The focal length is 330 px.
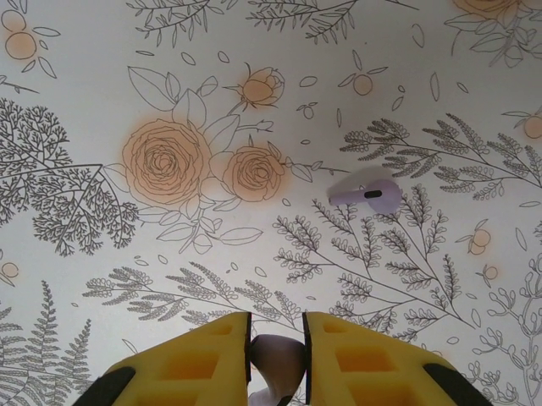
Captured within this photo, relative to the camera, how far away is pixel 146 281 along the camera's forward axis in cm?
16.1

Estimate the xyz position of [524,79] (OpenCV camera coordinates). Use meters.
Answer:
(0.121, -0.059, 0.158)

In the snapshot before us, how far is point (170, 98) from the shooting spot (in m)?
0.149

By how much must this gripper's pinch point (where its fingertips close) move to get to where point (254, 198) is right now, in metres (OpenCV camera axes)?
(-0.010, -0.038, 0.065)

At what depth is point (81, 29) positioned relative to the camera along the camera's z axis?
14.2 cm

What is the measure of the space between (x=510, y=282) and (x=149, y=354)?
7.29 inches

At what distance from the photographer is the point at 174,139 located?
15.2 centimetres

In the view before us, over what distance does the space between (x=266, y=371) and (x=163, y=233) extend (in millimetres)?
90

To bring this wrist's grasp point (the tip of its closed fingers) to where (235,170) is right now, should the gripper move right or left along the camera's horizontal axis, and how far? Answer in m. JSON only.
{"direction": "left", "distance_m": 0.019}

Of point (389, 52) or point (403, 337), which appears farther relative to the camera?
point (403, 337)

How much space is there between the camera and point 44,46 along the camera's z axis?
142 millimetres

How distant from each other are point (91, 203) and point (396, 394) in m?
0.147

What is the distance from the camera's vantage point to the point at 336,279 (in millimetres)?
167

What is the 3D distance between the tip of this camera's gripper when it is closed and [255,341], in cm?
0.7

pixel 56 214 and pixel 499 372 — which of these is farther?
pixel 499 372

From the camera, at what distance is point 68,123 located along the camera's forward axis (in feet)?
0.485

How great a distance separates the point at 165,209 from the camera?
156 millimetres

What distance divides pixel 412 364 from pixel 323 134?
11.3cm

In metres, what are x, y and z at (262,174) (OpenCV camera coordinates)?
(-0.005, -0.013, 0.157)

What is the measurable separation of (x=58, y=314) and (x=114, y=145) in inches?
3.47

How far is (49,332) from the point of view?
162 mm

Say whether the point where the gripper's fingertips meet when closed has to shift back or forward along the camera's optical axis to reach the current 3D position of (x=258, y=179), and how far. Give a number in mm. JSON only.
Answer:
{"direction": "forward", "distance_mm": 64}

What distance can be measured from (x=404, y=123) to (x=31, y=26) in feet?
0.563

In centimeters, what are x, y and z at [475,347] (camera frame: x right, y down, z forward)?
(11.0, 7.9, 17.8)
